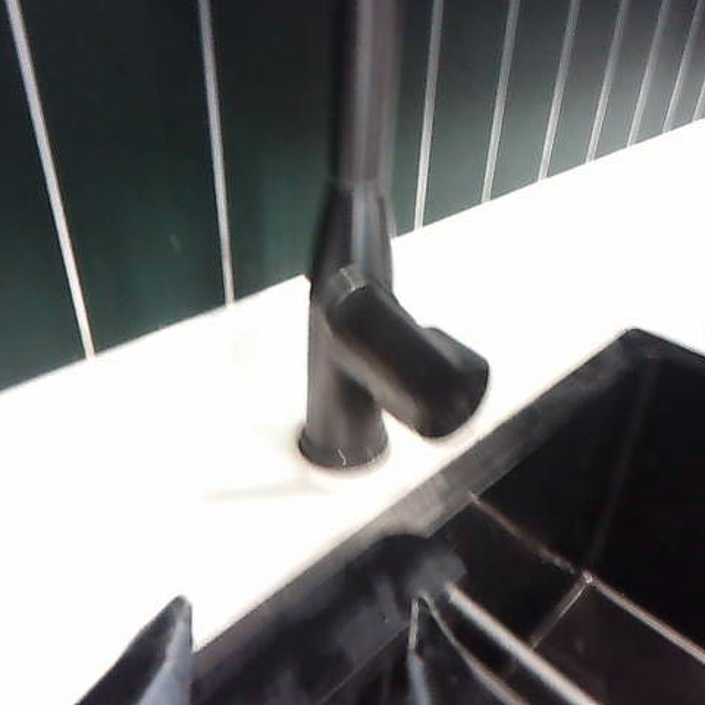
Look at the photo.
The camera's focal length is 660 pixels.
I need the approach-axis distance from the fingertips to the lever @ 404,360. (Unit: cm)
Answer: About 16.0 centimetres.
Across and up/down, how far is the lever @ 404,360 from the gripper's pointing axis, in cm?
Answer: It's 2.2 centimetres to the right and 4.8 centimetres down in the gripper's frame.
